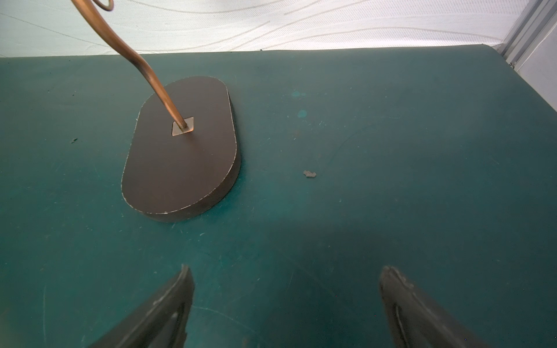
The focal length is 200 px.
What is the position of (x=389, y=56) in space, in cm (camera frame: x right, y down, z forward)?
(19.2, -18.8, 35.0)

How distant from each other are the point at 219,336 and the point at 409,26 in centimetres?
48.5

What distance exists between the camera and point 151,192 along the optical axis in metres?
0.198

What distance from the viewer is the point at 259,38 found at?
40.3 cm

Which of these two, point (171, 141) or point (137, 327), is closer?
point (137, 327)

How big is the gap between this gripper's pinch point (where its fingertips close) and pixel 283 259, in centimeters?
7.7

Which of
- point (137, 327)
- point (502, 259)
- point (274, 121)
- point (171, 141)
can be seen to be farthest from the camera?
point (274, 121)

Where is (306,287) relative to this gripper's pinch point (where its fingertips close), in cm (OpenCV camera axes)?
(1.8, 3.7, 6.1)

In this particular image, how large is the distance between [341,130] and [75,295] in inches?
11.98

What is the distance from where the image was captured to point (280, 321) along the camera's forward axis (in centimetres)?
14.5

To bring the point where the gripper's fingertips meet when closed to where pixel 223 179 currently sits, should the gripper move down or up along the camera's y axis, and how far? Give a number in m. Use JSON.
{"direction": "up", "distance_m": 0.041}

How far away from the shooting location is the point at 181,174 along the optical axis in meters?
0.208

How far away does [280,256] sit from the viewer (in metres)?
0.171

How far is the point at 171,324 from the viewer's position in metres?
0.082

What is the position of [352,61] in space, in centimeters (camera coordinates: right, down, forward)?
(12.5, -18.1, 35.1)

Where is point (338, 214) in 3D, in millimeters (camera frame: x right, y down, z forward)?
(54, 40, 189)

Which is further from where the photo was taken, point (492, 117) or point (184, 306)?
point (492, 117)

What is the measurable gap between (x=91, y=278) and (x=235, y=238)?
0.419 ft

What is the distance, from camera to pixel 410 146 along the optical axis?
0.229 m

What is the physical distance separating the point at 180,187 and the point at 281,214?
10.6 centimetres

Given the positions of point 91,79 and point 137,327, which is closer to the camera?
point 137,327

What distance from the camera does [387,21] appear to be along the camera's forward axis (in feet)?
1.125

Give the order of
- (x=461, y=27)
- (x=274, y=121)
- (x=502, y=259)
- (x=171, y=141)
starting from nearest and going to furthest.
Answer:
(x=502, y=259) < (x=171, y=141) < (x=274, y=121) < (x=461, y=27)

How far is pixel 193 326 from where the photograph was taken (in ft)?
0.482

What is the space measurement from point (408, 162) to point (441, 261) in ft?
0.317

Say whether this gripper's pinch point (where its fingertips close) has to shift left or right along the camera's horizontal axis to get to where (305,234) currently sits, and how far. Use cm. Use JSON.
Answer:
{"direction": "right", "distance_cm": 2.1}

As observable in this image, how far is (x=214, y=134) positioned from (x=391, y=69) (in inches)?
11.83
